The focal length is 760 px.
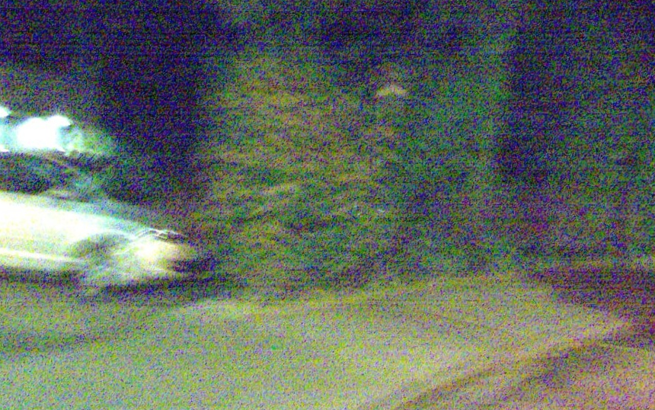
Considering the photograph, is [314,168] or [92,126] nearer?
[314,168]

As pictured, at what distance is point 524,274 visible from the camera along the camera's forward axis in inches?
400

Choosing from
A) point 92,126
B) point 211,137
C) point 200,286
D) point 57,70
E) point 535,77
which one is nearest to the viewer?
point 211,137

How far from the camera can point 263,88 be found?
7.50 meters

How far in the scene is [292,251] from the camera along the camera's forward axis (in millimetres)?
7543

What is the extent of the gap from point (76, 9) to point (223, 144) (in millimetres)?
14350

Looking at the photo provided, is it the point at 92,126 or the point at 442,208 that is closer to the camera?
the point at 442,208

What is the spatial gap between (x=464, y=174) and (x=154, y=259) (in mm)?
4451

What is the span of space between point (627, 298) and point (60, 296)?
6.33 meters

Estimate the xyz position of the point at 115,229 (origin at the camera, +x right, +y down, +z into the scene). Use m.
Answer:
(-2.33, 0.26, 8.23)

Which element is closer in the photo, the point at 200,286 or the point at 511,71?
the point at 200,286

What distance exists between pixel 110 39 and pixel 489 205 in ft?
42.3

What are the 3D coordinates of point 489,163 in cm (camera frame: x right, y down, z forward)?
(253, -63, 1188)

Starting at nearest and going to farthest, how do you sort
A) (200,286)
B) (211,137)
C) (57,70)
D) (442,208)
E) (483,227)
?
(211,137) < (200,286) < (442,208) < (483,227) < (57,70)

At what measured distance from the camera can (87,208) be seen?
330 inches

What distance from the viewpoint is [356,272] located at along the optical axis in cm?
886

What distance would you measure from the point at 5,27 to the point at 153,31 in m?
4.71

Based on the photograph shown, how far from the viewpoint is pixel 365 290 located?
828 centimetres

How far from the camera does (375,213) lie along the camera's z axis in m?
8.24

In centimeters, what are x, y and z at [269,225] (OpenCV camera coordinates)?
(-56, 19, 731)

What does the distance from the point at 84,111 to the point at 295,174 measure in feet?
48.3

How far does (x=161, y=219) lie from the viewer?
8346mm

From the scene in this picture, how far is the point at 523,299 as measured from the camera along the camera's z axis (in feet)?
27.2
